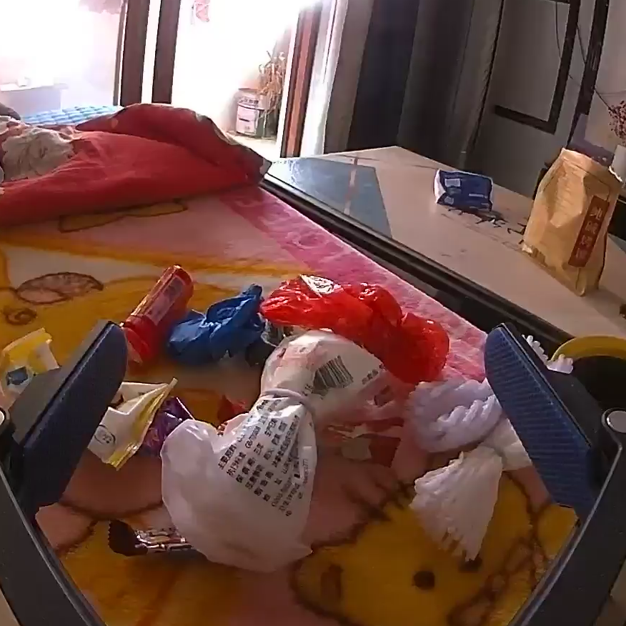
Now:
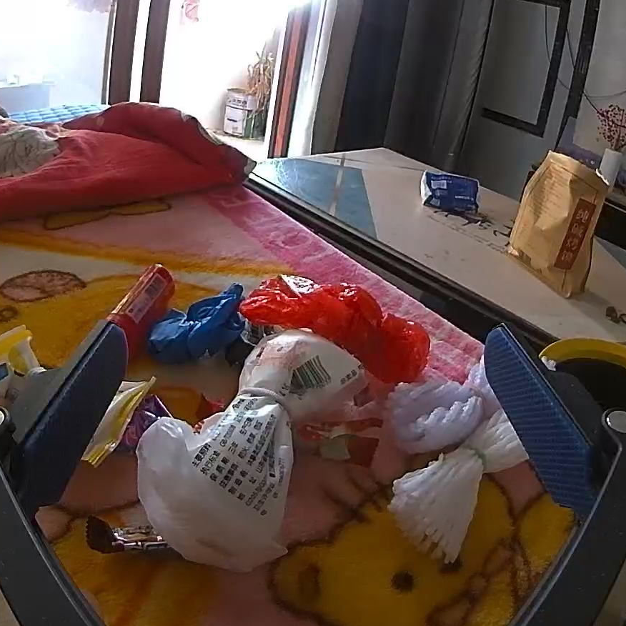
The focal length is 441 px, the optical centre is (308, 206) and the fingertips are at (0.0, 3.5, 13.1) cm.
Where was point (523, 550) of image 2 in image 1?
[542, 548]
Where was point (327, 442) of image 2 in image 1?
[349, 442]
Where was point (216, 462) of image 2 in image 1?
[241, 464]
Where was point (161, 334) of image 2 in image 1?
[181, 336]
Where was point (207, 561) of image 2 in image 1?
[231, 562]
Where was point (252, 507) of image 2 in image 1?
[277, 507]
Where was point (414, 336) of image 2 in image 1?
[434, 335]
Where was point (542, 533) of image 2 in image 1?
[560, 531]
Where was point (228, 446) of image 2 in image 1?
[253, 447]
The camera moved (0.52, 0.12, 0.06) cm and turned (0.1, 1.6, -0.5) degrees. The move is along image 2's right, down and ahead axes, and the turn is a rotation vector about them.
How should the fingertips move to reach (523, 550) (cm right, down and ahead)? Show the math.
Same point in image 1: (542, 548)
Lens distortion: too large to triangulate
Estimated depth ≈ 17.3 cm
Right of the camera ≈ 12.5 cm
Down from the camera ≈ 20.1 cm
From the fingertips = (right, down, depth) - fingertips = (12.5, 20.1, 17.3) - (0.0, 3.5, 13.1) = (12.5, 16.6, 4.2) cm
Is that point where the fingertips would close? no
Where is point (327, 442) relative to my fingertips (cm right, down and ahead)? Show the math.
Same point in image 1: (349, 442)
Lens distortion: too large to triangulate
Estimated depth ≈ 23.1 cm
Right of the camera ≈ 1.1 cm
Down from the camera ≈ 13.8 cm
From the fingertips = (right, down, depth) - fingertips = (1.1, 13.8, 23.1) - (0.0, 3.5, 13.1) = (1.1, 10.3, 10.0) cm
Is that point where the fingertips would close? no
